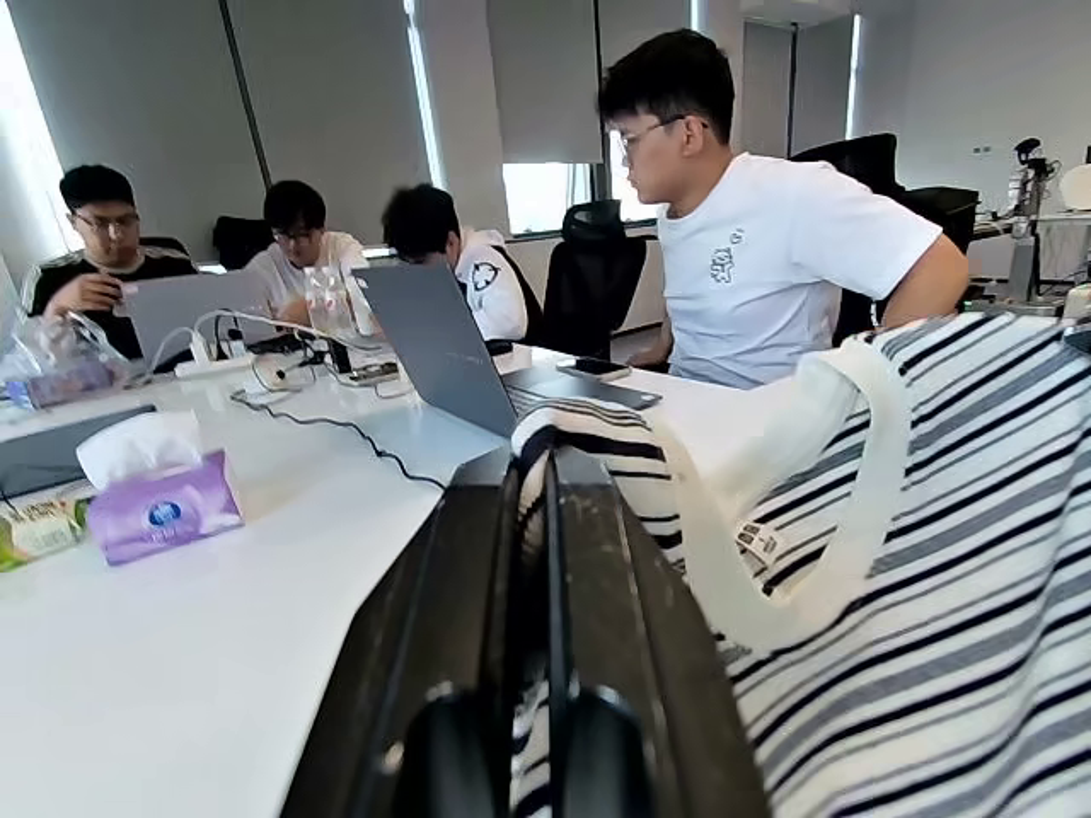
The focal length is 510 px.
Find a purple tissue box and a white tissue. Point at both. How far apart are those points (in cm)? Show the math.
Purple tissue box: pixel (162, 508), depth ≈ 47.9 cm
White tissue: pixel (142, 447), depth ≈ 50.7 cm
Difference in the image plane ≈ 6.9 cm
Depth difference = 50.7 − 47.9 = 2.8 cm
Distance = √(difference in the image plane² + depth difference²) = √(6.9² + 2.8²) = 7.4 cm
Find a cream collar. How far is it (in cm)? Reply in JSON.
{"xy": [860, 493], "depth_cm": 15.1}
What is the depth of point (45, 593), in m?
0.431
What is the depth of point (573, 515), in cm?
6.9
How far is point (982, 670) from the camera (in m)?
0.162
